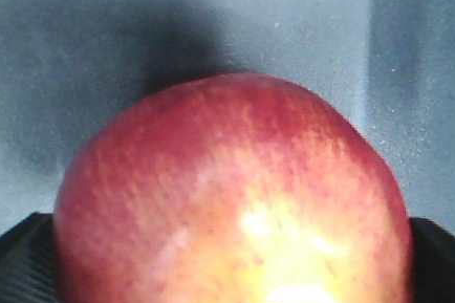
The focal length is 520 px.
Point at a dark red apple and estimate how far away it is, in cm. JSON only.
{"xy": [234, 240], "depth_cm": 8.6}
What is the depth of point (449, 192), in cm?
16.0
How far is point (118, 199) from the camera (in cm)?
8.8
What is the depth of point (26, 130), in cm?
13.5
